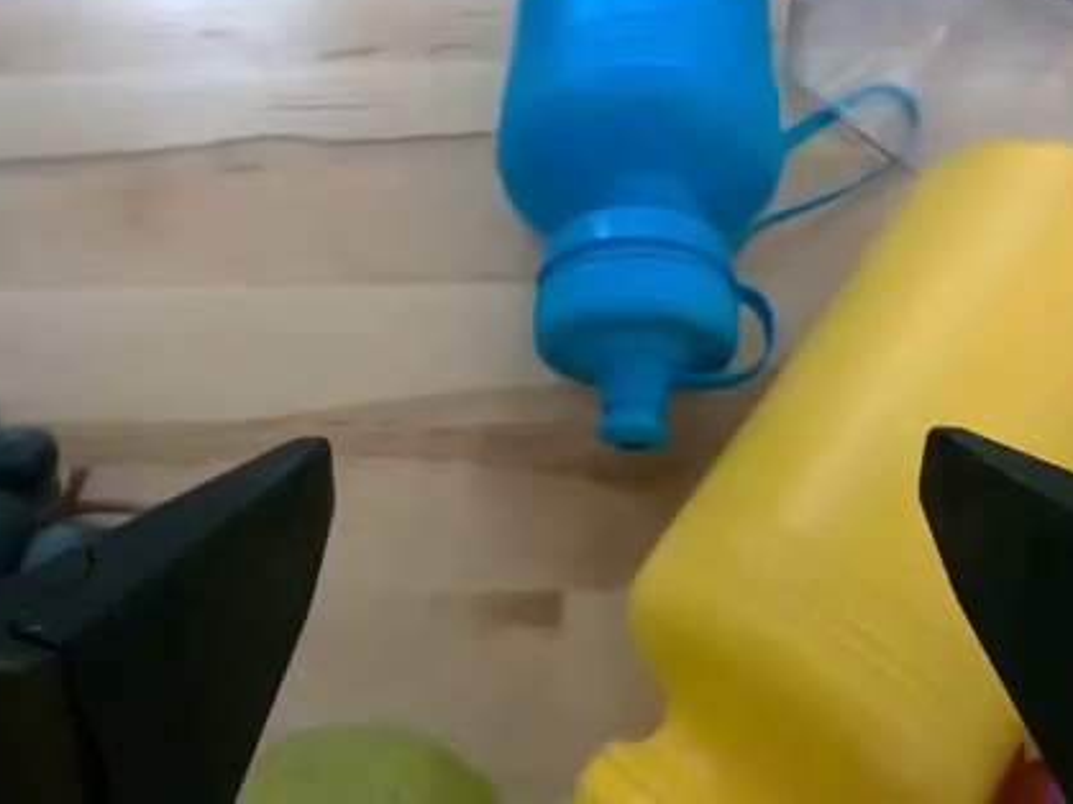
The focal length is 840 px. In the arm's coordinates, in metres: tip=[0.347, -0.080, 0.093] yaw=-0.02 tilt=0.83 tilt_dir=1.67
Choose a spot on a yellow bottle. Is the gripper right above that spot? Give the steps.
Yellow bottle: at (1020, 321)
Spot straight below the gripper: (665, 563)
Error right in the image ≈ 0.071 m
Error up in the image ≈ 0.042 m
Image right, in the arm's axes = (cos(yaw), sin(yaw)) = (cos(-0.02), sin(-0.02)) = (1.000, -0.020)
Image up, in the arm's axes = (-sin(yaw), cos(yaw)) = (0.020, 1.000)
Move = error right × image right + error up × image up = 0.071 × (1.000, -0.020) + 0.042 × (0.020, 1.000) = (0.072, 0.041) m
Target = tip + move = (0.347, -0.080) + (0.072, 0.041) = (0.419, -0.039) m
Distance to move = √(0.072² + 0.041²) = 0.083 m
Lined up (within 0.02 m)? 0.083 ≥ 0.02, so no
